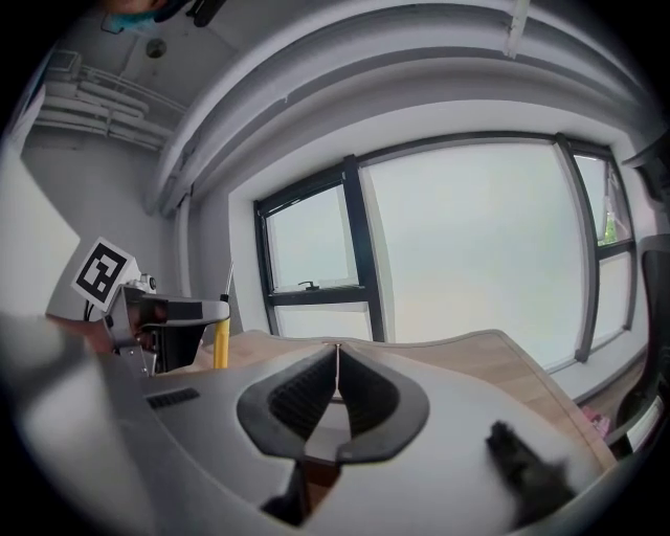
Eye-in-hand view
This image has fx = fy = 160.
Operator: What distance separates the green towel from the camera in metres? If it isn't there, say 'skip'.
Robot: skip
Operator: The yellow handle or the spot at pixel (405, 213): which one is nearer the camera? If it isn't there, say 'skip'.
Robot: The yellow handle
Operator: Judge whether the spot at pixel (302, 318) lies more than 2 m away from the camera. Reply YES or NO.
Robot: NO
